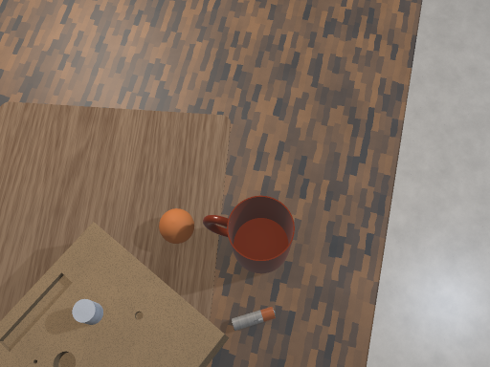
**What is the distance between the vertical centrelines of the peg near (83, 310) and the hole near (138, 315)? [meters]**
0.049

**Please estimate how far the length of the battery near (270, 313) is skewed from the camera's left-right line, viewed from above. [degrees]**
16

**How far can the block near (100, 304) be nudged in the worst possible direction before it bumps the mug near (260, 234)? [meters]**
0.073

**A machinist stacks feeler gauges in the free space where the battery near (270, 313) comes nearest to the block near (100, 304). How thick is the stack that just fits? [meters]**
0.010

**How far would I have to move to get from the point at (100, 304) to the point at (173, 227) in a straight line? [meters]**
0.119

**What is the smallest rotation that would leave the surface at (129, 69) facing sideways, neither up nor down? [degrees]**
90

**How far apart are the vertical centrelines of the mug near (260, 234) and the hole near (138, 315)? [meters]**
0.157

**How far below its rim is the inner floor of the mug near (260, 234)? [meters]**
0.080

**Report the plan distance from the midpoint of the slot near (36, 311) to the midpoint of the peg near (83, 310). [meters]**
0.061

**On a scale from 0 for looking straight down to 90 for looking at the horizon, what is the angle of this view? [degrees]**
20

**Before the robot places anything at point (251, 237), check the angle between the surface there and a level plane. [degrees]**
0

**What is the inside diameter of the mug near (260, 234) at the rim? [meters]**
0.070

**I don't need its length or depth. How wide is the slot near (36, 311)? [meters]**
0.017

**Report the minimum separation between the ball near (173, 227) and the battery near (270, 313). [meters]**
0.107

